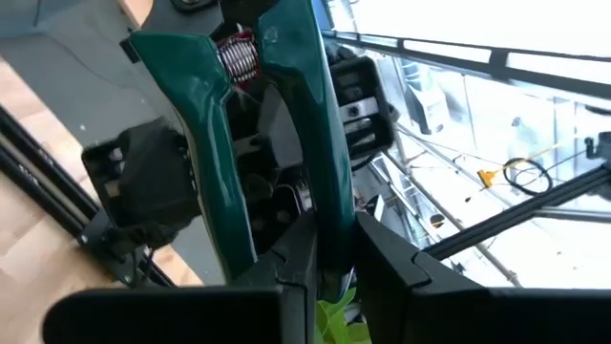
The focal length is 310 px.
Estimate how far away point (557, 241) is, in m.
2.878
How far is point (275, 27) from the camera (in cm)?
8.7
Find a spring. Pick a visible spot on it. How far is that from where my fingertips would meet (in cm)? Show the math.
Where the fingertips would meet: pixel (336, 228), depth ≈ 11.0 cm
Spring: pixel (239, 49), depth ≈ 9.1 cm
Forward = object depth - fingertip depth = 9.1 - 11.0 = -1.9 cm
Right of the fingertips ≈ -3.1 cm
Down from the fingertips ≈ -5.6 cm
Straight-line distance = sqrt(forward^2 + right^2 + down^2) = sqrt((-1.9)^2 + (-3.1)^2 + (-5.6)^2) = 6.7 cm
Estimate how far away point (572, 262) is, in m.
2.732
